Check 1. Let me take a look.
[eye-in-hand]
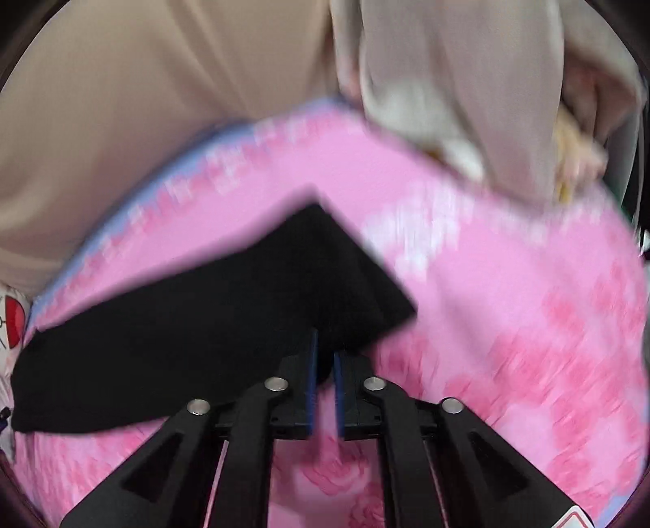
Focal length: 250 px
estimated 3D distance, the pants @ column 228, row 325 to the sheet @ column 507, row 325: 6.9 inches
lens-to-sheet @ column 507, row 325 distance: 4.3 inches
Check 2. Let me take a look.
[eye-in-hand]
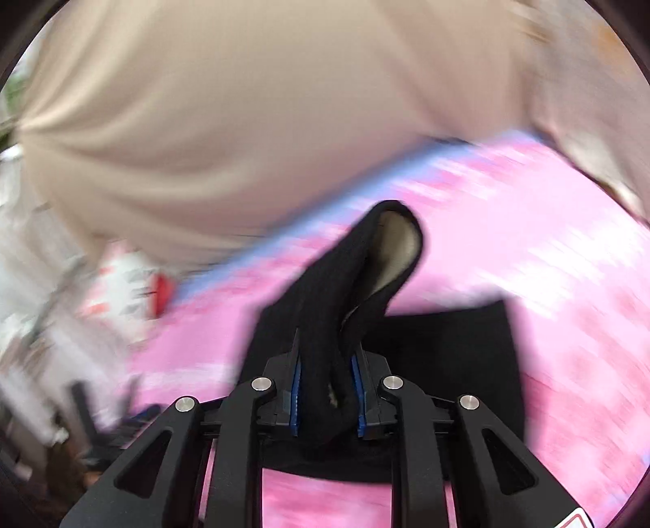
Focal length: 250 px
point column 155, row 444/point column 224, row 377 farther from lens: point column 224, row 377
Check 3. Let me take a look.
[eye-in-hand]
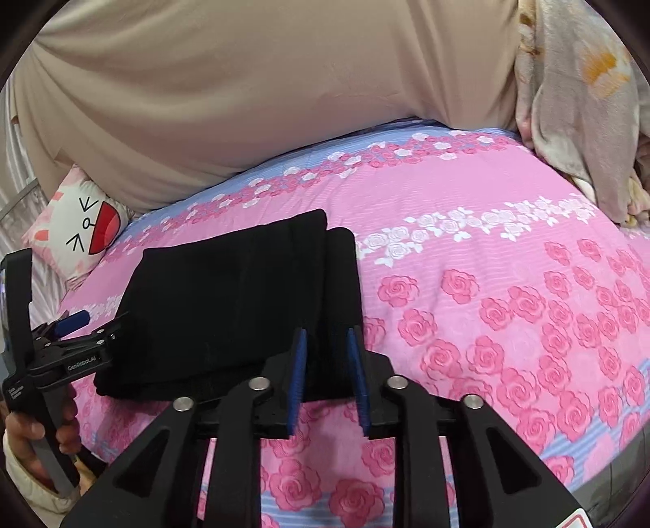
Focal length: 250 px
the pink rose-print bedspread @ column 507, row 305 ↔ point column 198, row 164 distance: 27.1 inches
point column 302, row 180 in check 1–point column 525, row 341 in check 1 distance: 9.7 inches
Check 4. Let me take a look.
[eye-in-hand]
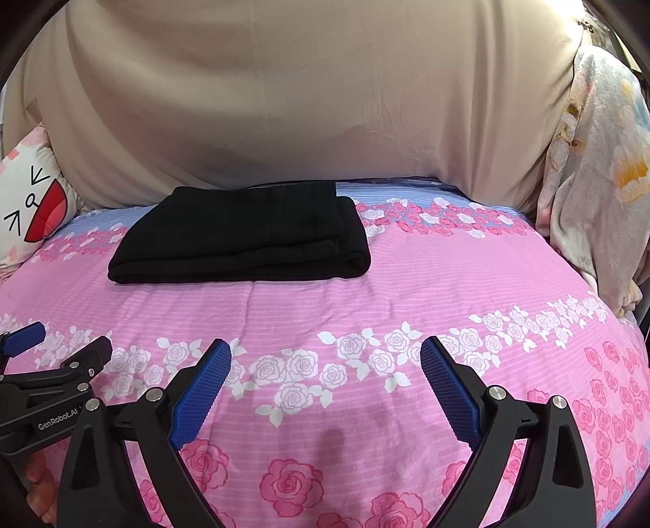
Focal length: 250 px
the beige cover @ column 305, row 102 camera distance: 12.7 inches
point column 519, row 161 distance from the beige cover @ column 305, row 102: 18.2 inches
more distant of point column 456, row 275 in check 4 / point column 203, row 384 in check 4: point column 456, row 275 in check 4
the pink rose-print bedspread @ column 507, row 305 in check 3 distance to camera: 6.8 inches
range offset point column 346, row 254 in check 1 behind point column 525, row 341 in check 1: 2.8 inches
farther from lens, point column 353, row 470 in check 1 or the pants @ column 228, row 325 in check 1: the pants @ column 228, row 325 in check 1
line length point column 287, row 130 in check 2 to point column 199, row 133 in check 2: 7.3 inches
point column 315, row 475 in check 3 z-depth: 4.9 inches
